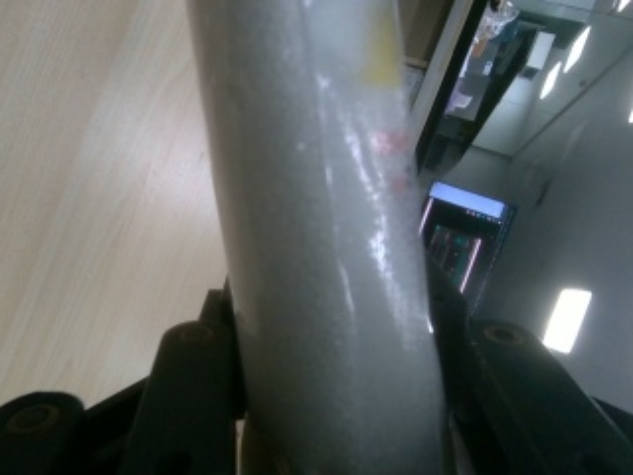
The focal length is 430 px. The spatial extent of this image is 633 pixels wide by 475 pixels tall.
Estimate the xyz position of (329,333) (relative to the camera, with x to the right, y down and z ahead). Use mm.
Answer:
(2, 15, 66)

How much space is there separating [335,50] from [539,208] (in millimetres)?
4385

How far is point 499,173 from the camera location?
13.211 ft

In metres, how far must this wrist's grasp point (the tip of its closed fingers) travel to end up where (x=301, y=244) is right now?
0.048

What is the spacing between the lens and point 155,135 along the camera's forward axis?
0.290m

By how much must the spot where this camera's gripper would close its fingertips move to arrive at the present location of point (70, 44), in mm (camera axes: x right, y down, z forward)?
(-118, -99, 84)

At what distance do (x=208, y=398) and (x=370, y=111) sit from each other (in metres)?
0.049

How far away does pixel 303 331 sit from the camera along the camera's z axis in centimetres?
6.6

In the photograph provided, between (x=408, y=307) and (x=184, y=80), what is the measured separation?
0.925 ft

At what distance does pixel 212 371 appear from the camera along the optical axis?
0.215 feet

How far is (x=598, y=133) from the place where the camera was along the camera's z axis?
11.528ft

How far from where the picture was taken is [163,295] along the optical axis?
15.13 inches

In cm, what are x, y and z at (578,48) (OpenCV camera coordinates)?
(219.5, -159.1, 377.1)

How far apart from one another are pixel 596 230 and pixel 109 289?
376.2 cm

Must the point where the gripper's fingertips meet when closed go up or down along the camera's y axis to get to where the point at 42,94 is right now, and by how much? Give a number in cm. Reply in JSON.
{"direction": "up", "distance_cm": 7.4}

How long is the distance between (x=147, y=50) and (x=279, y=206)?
0.235 metres

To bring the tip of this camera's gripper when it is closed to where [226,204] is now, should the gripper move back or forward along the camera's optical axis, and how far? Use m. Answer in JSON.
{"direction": "back", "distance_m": 0.041}

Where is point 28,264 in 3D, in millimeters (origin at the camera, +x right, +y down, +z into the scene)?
(-155, 14, 219)

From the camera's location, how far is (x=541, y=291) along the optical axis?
371.3cm

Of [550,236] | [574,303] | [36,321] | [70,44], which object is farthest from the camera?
[550,236]

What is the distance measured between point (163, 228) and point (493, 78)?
3396mm

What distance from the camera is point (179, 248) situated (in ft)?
1.257

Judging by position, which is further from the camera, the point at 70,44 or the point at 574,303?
the point at 574,303

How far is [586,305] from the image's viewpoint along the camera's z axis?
328.4cm

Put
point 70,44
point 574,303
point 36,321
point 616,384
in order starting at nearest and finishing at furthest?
point 70,44
point 36,321
point 616,384
point 574,303

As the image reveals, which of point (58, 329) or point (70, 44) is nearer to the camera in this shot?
point (70, 44)
